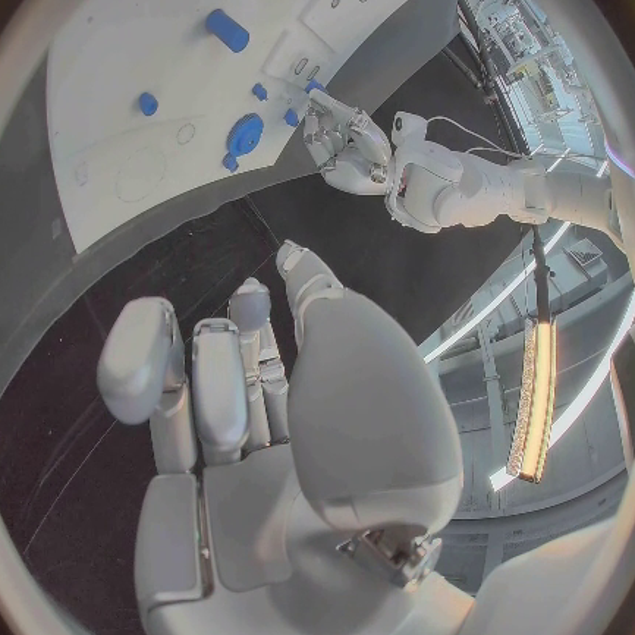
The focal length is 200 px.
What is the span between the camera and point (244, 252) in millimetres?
897

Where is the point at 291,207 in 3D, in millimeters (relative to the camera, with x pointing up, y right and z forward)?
(470, -136, 985)

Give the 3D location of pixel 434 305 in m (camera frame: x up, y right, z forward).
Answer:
(0.063, 0.738, 1.120)

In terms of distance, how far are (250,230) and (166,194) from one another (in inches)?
31.39

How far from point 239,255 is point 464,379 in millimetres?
3091

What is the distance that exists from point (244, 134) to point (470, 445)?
125.08 inches

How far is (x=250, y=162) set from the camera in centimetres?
32.0

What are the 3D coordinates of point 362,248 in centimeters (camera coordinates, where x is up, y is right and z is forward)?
(30.0, 24.8, 103.5)

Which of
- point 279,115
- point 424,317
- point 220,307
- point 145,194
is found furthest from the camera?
point 424,317

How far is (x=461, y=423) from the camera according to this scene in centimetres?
223.7

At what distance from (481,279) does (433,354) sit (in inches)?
50.02

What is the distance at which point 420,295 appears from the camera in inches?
43.46

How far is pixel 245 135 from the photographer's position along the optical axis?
225 millimetres

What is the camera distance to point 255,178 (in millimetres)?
391

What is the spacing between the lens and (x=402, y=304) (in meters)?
1.135

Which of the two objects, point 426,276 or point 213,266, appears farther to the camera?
point 426,276

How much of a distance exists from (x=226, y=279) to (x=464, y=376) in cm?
312.7

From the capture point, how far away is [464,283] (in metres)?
1.051

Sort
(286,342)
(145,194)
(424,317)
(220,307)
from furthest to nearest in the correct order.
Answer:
1. (424,317)
2. (286,342)
3. (220,307)
4. (145,194)

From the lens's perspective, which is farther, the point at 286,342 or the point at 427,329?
the point at 427,329

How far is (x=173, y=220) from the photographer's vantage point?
0.261m

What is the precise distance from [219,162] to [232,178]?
0.231ft

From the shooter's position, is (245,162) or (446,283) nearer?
(245,162)
